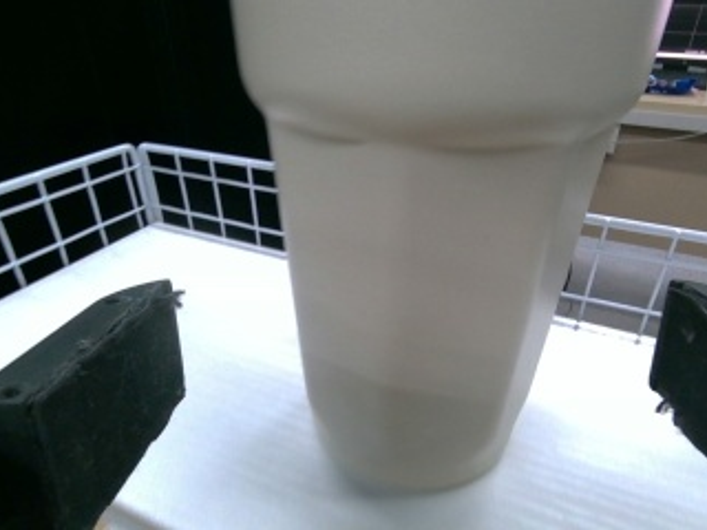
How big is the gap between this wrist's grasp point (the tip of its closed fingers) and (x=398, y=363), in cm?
1.7

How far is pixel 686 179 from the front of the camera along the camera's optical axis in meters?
1.23

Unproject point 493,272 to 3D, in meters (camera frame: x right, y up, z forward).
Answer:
(0.029, -0.002, 0.099)

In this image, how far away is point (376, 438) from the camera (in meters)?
0.13

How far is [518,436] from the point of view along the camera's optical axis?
0.16m

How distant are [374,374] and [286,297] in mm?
127

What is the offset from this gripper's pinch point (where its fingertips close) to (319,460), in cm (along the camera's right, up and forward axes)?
(-2.5, -5.6, 4.2)

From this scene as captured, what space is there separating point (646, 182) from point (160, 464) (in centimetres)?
145.1

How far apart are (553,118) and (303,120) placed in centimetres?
4.6

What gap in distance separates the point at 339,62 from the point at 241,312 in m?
0.16

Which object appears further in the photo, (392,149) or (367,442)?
(367,442)

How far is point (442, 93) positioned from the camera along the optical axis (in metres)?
0.08

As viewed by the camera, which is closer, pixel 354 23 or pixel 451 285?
pixel 354 23

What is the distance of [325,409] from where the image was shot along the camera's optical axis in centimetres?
13.9

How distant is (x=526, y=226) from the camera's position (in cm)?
9.5

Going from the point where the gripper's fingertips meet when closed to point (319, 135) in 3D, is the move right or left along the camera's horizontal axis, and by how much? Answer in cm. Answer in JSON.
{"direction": "left", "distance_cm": 2.0}

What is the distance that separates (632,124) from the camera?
123.3 centimetres

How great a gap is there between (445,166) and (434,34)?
0.073ft

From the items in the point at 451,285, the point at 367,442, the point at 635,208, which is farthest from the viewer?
the point at 635,208

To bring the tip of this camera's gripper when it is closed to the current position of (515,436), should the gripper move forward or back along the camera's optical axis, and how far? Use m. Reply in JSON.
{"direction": "forward", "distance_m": 0.047}

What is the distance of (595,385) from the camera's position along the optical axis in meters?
0.18

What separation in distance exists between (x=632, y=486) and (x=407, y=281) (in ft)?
0.35

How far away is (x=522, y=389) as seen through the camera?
139 millimetres

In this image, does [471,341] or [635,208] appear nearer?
[471,341]

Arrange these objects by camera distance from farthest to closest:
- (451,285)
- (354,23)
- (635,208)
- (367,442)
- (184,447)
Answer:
(635,208) → (184,447) → (367,442) → (451,285) → (354,23)

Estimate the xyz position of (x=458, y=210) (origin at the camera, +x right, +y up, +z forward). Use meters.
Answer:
(0.020, 0.010, 0.092)

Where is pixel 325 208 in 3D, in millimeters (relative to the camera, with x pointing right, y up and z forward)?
(-6, 12, 101)
